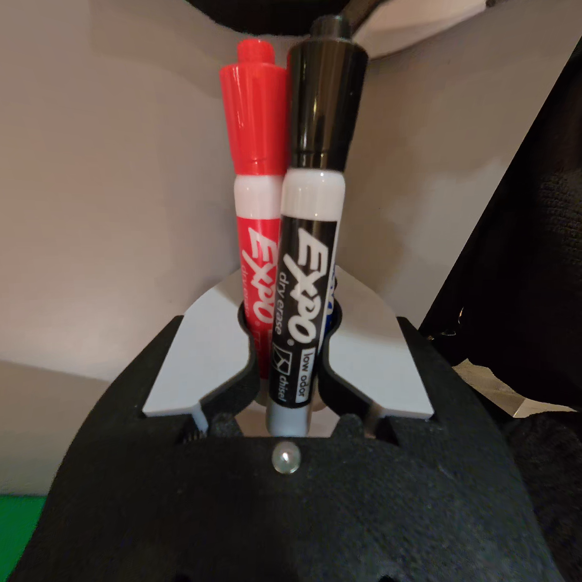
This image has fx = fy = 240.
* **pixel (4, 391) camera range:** 12.6cm.
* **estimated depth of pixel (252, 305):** 8.8cm.
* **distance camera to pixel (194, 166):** 11.9cm.
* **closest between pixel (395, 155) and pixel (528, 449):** Pixel (395, 155).
